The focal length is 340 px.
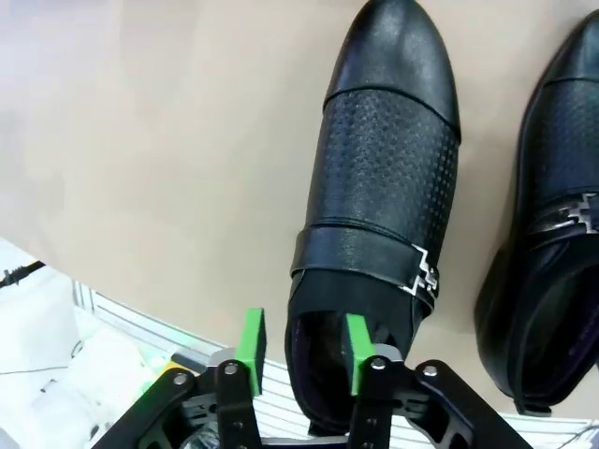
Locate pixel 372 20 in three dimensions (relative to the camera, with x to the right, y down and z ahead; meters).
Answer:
(0.042, -0.120, 0.165)

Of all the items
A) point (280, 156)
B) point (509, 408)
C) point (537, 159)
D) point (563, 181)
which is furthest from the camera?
point (509, 408)

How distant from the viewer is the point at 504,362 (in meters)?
0.16

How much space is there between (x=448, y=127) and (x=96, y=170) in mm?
295

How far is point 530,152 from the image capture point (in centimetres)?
17.2

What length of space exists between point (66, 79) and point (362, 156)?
0.978 ft

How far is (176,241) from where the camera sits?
280 millimetres

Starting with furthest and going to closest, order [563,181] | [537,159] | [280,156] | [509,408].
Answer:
[509,408]
[280,156]
[537,159]
[563,181]

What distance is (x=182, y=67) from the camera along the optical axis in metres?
0.23

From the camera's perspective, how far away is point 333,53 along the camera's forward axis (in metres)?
0.20

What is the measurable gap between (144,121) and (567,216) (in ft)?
0.98

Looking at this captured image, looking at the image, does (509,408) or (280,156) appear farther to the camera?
(509,408)

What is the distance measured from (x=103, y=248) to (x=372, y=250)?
11.04 inches

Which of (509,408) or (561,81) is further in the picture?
(509,408)

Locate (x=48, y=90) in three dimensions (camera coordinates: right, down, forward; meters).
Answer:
(-0.263, -0.148, 0.266)

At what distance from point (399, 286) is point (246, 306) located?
0.539 ft

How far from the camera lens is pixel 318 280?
0.15 metres

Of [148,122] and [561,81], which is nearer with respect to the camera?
[561,81]

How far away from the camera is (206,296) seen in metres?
0.29

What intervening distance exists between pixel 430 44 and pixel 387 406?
17.9cm

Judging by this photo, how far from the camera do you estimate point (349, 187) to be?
16.2 cm

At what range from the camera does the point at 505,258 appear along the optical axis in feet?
0.64

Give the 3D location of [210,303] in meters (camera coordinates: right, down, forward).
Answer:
(-0.079, 0.066, 0.293)
